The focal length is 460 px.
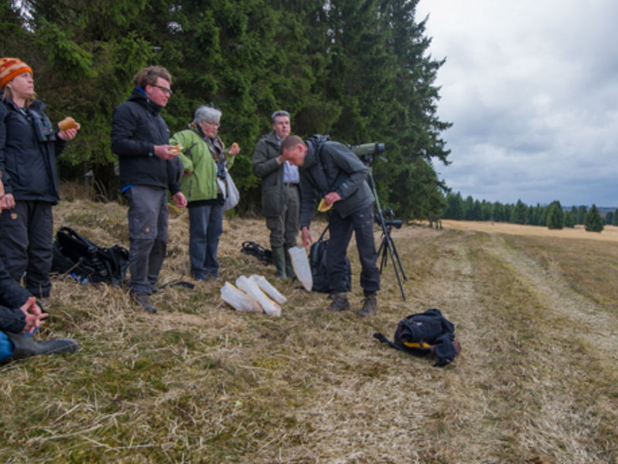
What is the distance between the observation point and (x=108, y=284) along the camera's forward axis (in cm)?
482

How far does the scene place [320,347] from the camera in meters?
4.27

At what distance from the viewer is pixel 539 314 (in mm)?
6191

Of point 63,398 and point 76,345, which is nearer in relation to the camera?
point 63,398

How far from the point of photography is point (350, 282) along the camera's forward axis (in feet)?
20.3

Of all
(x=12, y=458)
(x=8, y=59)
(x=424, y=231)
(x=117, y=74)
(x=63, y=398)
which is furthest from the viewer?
(x=424, y=231)

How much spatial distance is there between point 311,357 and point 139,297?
180 cm

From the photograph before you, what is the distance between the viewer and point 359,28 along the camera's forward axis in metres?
20.8

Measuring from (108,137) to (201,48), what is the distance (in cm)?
376

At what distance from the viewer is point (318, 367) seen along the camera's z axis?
3.80 m

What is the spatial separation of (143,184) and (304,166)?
1958mm

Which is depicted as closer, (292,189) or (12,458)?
(12,458)

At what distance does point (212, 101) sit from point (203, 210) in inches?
314

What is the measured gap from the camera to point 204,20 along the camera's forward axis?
1216 cm

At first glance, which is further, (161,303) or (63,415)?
(161,303)

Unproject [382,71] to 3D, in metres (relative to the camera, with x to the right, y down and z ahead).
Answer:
(3.37, -7.27, 21.19)

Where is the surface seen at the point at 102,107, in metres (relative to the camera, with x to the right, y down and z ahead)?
(-4.38, -2.63, 10.13)

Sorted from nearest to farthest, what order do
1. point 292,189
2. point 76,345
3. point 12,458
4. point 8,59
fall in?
point 12,458 < point 76,345 < point 8,59 < point 292,189

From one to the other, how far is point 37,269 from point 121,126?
1.54m

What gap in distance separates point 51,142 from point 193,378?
2.55 metres

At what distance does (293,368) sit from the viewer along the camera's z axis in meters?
3.72

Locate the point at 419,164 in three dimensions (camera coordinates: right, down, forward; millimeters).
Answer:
(6342, -3788, 26176)

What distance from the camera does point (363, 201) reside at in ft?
18.6
